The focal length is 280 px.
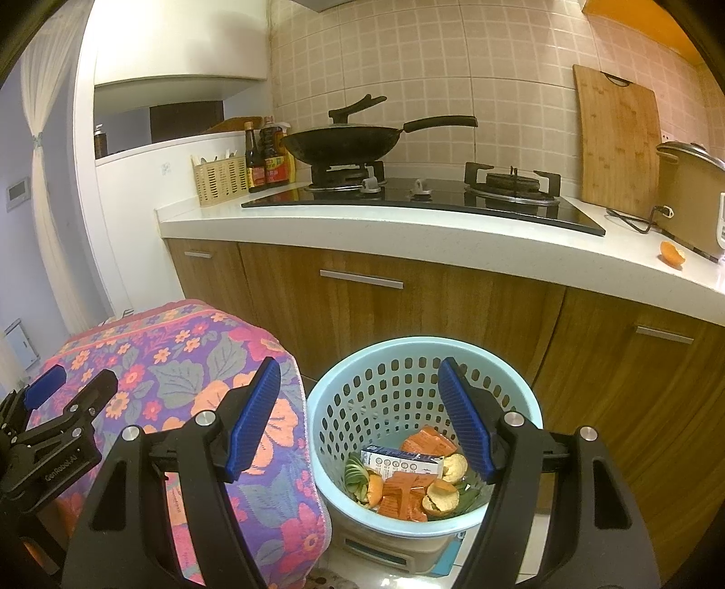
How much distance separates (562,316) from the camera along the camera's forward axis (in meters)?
0.307

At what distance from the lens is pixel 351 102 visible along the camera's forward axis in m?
0.833

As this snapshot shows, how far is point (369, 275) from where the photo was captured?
42.7cm

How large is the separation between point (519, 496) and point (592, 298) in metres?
0.355

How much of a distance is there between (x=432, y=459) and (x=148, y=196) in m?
0.974

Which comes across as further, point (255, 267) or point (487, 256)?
point (255, 267)

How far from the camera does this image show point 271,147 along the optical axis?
0.917 m

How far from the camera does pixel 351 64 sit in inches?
29.69

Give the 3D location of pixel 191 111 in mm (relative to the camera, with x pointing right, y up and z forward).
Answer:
(-796, 859, 918)

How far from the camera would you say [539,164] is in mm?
657

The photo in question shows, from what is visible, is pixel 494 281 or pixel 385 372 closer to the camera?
pixel 494 281

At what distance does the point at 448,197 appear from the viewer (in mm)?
465

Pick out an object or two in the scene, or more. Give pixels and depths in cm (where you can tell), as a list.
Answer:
- black wok (345, 143): 56.5 cm
- floral cloth (181, 363): 28.6 cm
- counter (408, 231): 34.9 cm
- light blue perforated trash basket (422, 358): 39.3 cm
- rice cooker (693, 195)
- utensil basket (220, 181): 77.5 cm

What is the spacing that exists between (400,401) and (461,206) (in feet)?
1.050

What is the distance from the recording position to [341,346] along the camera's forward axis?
1.769 ft

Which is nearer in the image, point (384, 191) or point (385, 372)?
point (385, 372)

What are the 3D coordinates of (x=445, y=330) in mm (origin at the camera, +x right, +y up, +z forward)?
(128, -54, 410)

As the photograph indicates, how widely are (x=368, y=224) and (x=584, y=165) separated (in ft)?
2.294
